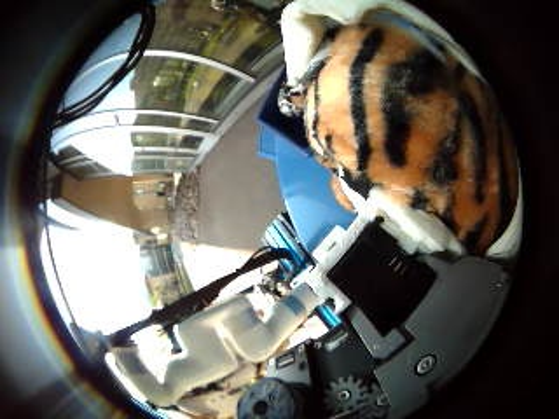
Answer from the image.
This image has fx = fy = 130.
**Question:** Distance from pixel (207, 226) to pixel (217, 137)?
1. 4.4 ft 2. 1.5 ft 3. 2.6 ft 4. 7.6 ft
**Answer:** 4

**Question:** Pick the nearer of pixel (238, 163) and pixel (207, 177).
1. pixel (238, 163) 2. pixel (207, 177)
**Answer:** 1

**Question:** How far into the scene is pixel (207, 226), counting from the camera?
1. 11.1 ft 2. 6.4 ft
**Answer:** 1

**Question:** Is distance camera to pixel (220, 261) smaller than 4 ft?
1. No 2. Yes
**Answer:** 1

